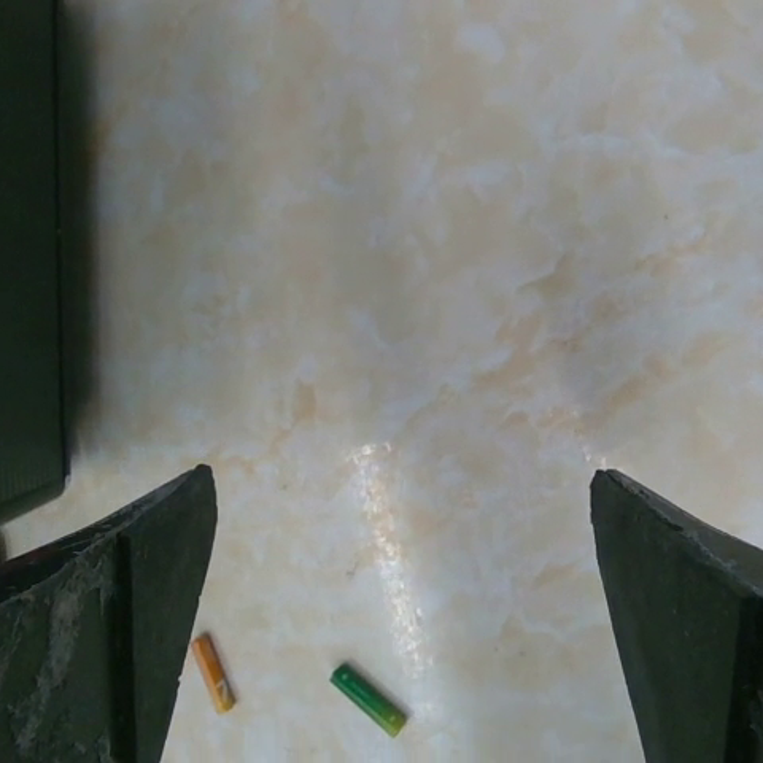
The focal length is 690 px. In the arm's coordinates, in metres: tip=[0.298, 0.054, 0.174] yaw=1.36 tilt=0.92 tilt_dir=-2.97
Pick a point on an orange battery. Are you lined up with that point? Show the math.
Orange battery: at (207, 655)
Going straight down, the gripper lands at: (575, 422)
Offset right in the image ≈ -0.206 m
Offset up in the image ≈ -0.142 m
Image right, in the arm's axes = (cos(yaw), sin(yaw)) = (cos(1.36), sin(1.36)) = (0.209, 0.978)
Image up, in the arm's axes = (-sin(yaw), cos(yaw)) = (-0.978, 0.209)
Move = offset right × image right + offset up × image up = -0.206 × (0.209, 0.978) + (-0.142) × (-0.978, 0.209) = (0.096, -0.231) m
Goal = tip + move = (0.298, 0.054) + (0.096, -0.231) = (0.394, -0.177) m
Distance to move = √(0.096² + (-0.231)²) = 0.250 m
Lined up (within 0.02 m)? 0.250 ≥ 0.02, so no
